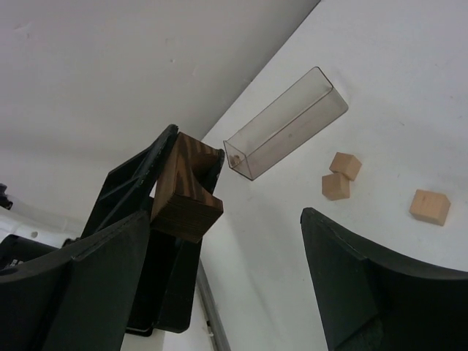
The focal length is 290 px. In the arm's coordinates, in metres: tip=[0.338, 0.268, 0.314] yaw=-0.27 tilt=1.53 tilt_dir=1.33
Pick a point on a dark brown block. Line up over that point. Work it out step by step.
Dark brown block: at (186, 210)
Where the gripper would land: (395, 309)
Offset right in the image ≈ -0.017 m
Offset up in the image ≈ 0.004 m
Image right, in the arm's axes = (cos(yaw), sin(yaw)) = (cos(-0.27), sin(-0.27)) = (0.964, -0.267)
Image up, in the arm's axes = (-sin(yaw), cos(yaw)) = (0.267, 0.964)
Move = offset right * image right + offset up * image up = -0.017 * (0.964, -0.267) + 0.004 * (0.267, 0.964) = (-0.015, 0.008) m
Target = tip + move = (0.338, 0.268) + (-0.015, 0.008) = (0.323, 0.276) m
Distance to move = sqrt((-0.015)^2 + 0.008^2) = 0.017 m
Already lined up (within 0.02 m)? 0.017 < 0.02, so yes
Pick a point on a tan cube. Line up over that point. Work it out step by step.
Tan cube: at (429, 208)
Where the gripper would land: (395, 309)
Offset right in the image ≈ 0.075 m
Offset up in the image ≈ 0.087 m
Image right, in the arm's axes = (cos(yaw), sin(yaw)) = (cos(-0.27), sin(-0.27)) = (0.964, -0.267)
Image up, in the arm's axes = (-sin(yaw), cos(yaw)) = (0.267, 0.964)
Move = offset right * image right + offset up * image up = 0.075 * (0.964, -0.267) + 0.087 * (0.267, 0.964) = (0.096, 0.064) m
Target = tip + move = (0.338, 0.268) + (0.096, 0.064) = (0.434, 0.332) m
Distance to move = sqrt(0.096^2 + 0.064^2) = 0.115 m
Already lined up (within 0.02 m)? 0.115 >= 0.02, so no
